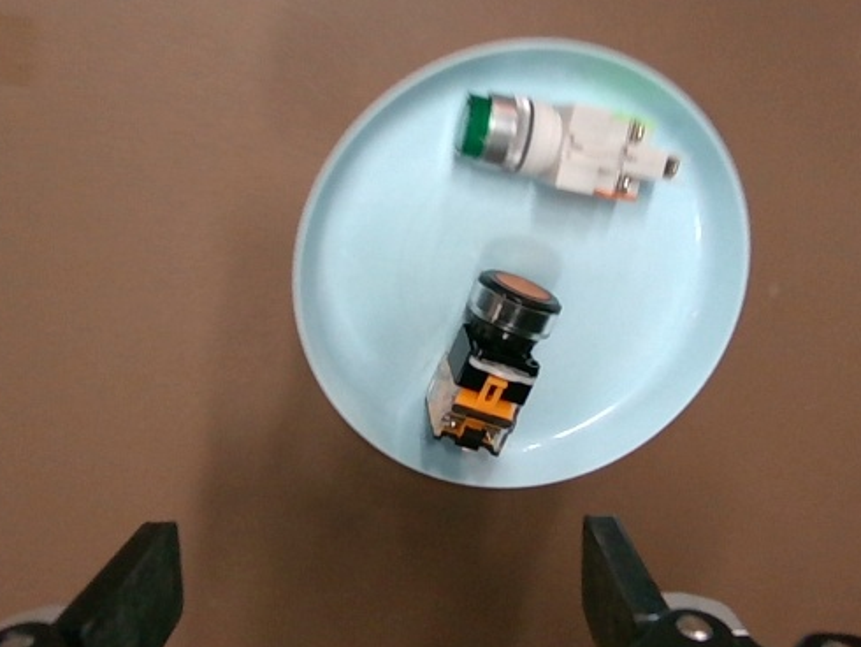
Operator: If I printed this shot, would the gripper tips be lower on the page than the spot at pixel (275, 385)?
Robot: Yes.
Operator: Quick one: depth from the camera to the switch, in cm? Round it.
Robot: 26 cm.
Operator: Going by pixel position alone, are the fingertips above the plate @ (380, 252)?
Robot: No.
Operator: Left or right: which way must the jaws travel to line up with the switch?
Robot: Right.
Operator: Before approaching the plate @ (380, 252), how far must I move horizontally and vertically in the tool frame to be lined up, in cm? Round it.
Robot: Left 1 cm and up 6 cm.
